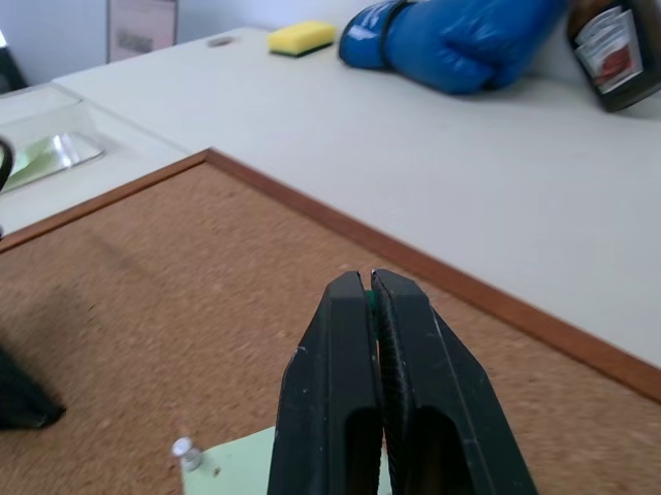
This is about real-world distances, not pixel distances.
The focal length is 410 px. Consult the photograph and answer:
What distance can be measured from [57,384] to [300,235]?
15.5cm

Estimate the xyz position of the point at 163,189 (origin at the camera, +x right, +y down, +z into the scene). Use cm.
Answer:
(-13.3, -4.9, 33.2)

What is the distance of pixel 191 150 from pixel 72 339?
0.817 feet

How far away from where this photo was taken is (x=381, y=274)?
0.093 meters

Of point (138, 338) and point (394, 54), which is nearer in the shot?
point (138, 338)

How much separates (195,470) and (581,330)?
0.610 feet

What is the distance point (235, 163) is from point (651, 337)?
308 mm

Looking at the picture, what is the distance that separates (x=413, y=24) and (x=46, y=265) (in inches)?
18.01

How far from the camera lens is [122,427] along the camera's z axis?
172 millimetres

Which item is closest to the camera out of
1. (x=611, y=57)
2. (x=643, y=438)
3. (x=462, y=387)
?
(x=462, y=387)

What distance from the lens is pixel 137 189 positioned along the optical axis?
0.330 meters

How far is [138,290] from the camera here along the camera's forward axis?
0.239 meters

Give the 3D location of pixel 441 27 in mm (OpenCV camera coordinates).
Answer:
(128, -245, 444)

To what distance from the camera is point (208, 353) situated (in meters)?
0.200

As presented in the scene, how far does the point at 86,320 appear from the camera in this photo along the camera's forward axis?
0.729ft

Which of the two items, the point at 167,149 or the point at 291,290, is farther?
the point at 167,149

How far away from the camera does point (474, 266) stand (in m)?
0.245

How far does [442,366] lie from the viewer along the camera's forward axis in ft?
0.212

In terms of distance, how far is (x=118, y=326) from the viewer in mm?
217

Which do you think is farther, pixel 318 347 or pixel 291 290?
pixel 291 290

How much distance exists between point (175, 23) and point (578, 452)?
0.990 m

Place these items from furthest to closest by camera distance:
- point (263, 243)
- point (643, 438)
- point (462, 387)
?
point (263, 243) > point (643, 438) > point (462, 387)

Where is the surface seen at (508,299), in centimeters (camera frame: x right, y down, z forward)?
(9.7, 2.7, 21.5)
